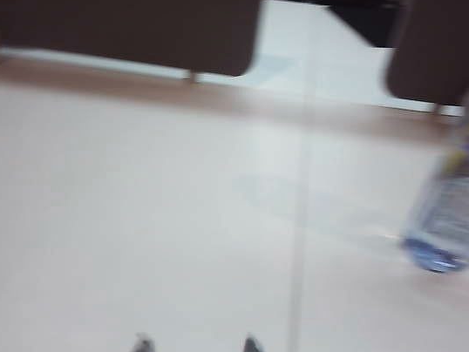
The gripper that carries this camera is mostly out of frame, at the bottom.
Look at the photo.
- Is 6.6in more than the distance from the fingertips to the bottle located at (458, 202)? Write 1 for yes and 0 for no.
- 0
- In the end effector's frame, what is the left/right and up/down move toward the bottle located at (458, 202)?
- right: 7.3in, down: 3.8in
